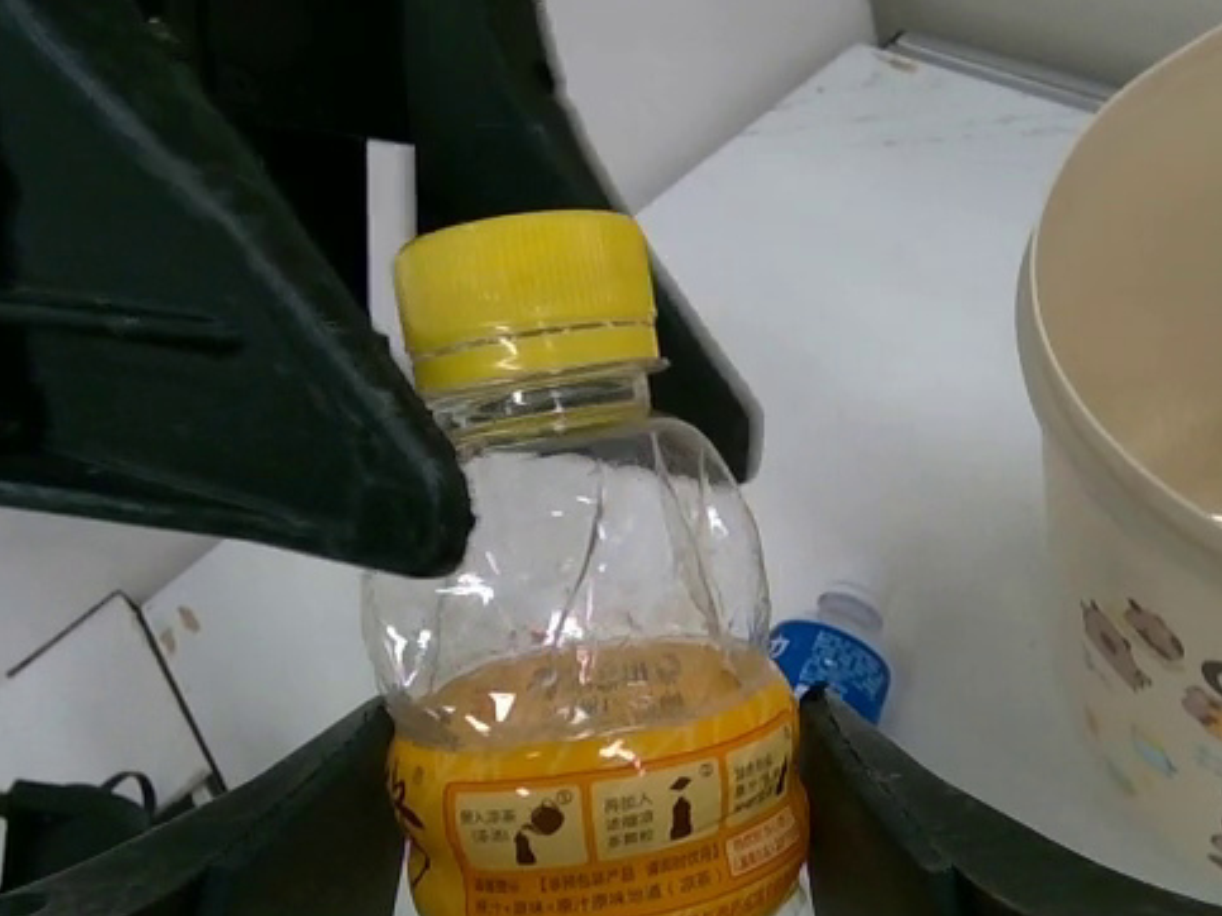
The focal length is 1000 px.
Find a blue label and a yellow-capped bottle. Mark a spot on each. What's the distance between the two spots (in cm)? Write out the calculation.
Blue label: at (815, 654), depth ~ 43.4 cm
Yellow-capped bottle: at (600, 800), depth ~ 10.8 cm
Difference in the image plane ~ 8.0 cm
Depth difference = 43.4 - 10.8 = 32.6 cm
Total distance = sqrt(difference in the image plane**2 + depth difference**2) = sqrt(8.0**2 + 32.6**2) = 33.6 cm
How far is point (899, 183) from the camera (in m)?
0.674
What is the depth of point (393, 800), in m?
0.122
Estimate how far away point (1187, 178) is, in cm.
31.7
